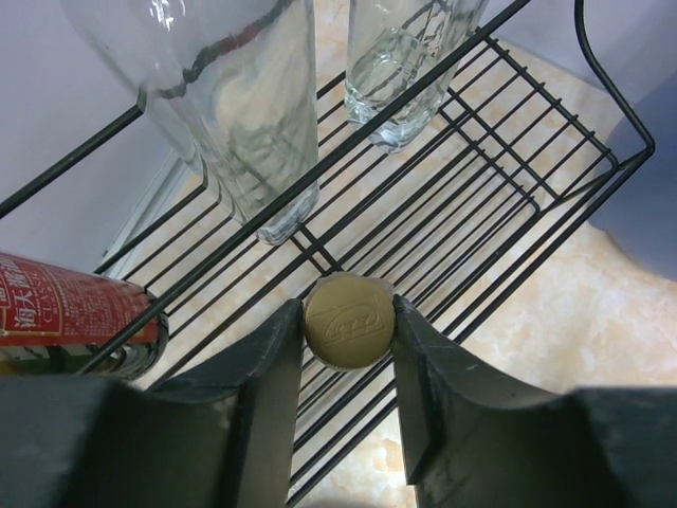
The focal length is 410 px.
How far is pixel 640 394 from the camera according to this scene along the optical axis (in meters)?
0.033

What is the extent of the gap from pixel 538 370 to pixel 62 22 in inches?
19.69

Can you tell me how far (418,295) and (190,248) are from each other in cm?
23.5

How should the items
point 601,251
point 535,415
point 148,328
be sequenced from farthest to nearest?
1. point 601,251
2. point 148,328
3. point 535,415

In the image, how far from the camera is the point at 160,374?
0.397 meters

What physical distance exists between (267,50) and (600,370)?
443 millimetres

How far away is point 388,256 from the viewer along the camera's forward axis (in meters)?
0.423

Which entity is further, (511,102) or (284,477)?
(511,102)

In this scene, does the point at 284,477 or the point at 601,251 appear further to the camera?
the point at 601,251

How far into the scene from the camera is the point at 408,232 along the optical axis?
1.415 ft

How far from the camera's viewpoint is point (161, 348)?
258mm

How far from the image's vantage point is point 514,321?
421mm

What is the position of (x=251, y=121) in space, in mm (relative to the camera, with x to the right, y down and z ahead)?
(-33, -48, 148)

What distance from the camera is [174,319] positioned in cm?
40.6

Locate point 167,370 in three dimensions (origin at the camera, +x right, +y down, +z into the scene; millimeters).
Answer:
(-163, 107, 379)

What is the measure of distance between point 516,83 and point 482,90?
0.137ft

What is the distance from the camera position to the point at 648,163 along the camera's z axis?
33.7 centimetres

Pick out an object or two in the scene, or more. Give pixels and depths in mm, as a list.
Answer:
- red-labelled container (63,311): 162 mm
